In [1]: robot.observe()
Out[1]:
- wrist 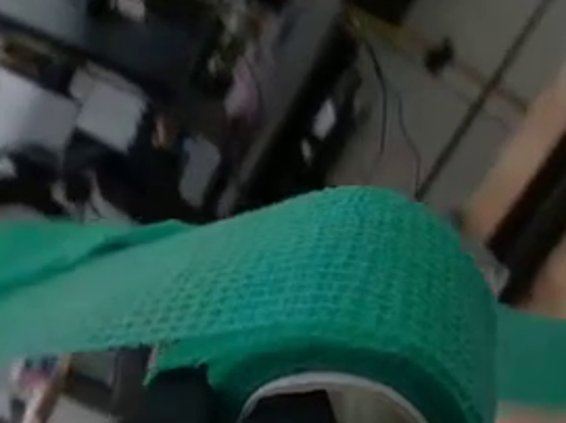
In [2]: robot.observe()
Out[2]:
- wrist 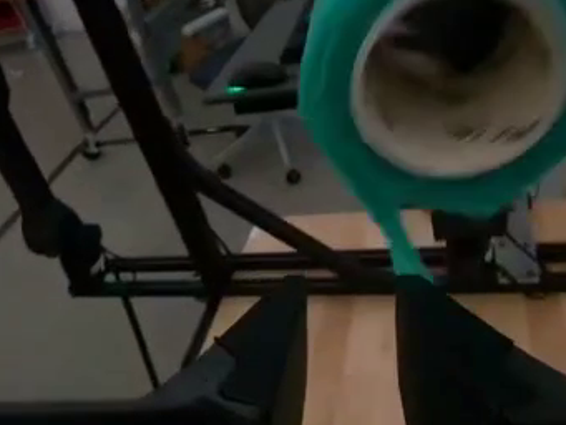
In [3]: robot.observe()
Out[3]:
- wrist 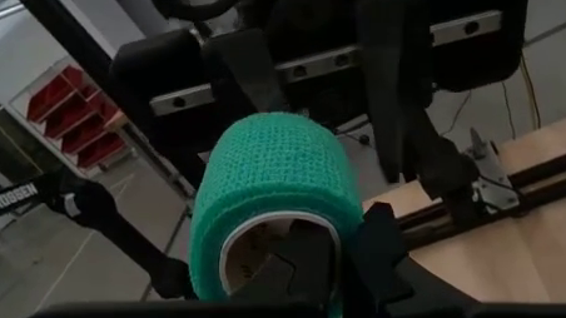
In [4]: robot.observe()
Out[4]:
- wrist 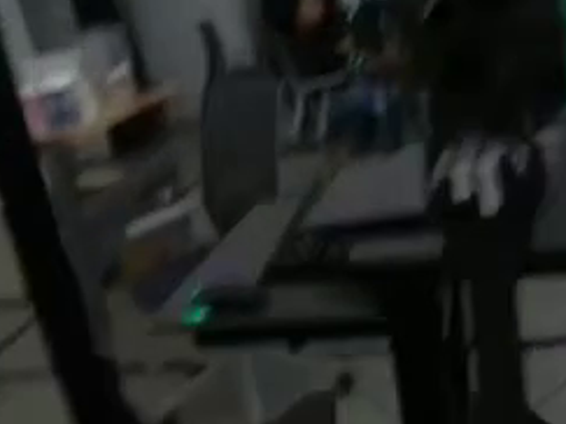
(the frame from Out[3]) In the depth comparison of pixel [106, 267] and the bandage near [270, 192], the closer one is the bandage near [270, 192].
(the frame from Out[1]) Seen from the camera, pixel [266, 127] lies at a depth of 108.0 cm.
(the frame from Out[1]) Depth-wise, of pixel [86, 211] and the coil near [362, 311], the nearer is the coil near [362, 311].
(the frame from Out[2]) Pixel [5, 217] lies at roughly 278.3 cm from the camera.
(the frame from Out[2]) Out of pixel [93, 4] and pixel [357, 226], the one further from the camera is pixel [357, 226].
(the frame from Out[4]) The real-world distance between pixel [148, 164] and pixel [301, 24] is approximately 146.6 cm.
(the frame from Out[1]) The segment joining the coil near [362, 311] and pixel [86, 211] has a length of 51.1 cm.
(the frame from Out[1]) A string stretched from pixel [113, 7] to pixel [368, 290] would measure 121.3 cm.
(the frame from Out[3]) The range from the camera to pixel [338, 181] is 9.0 cm.
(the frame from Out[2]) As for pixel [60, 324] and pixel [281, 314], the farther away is pixel [60, 324].
